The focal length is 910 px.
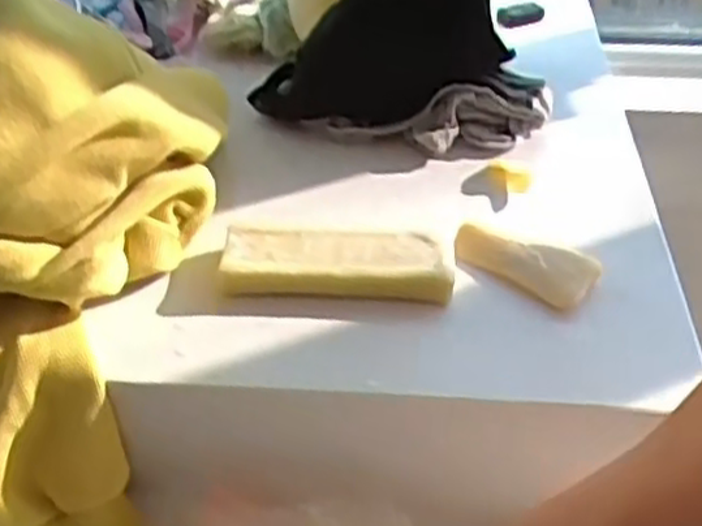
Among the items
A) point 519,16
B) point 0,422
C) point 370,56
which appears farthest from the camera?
point 519,16

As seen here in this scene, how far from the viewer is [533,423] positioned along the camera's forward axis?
0.453m

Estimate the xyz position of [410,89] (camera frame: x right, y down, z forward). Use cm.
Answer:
(4.3, -12.6, 65.9)

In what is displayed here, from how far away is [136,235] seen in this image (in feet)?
1.652

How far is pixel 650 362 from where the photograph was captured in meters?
0.473

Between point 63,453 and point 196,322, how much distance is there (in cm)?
9.6

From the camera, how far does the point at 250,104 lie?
2.197ft

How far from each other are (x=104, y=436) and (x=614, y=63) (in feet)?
3.006

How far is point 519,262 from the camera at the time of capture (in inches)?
20.27

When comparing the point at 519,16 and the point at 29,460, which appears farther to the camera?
the point at 519,16

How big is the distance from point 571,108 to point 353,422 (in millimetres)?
335

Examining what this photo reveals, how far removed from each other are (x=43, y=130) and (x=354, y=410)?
0.216 m

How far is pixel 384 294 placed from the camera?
19.73 inches

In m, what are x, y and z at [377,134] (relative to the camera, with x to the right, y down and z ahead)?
(0.018, -0.090, 0.639)

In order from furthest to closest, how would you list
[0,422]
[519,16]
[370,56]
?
[519,16], [370,56], [0,422]

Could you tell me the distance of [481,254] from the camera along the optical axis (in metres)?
0.524

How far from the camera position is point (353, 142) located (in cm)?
64.4

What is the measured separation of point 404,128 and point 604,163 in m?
0.534

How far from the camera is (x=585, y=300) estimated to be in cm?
50.4

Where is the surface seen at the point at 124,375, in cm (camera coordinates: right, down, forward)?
(-11.5, 5.7, 45.9)

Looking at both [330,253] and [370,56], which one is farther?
[370,56]

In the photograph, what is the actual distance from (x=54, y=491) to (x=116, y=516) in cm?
3.4

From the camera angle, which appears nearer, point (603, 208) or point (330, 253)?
point (330, 253)
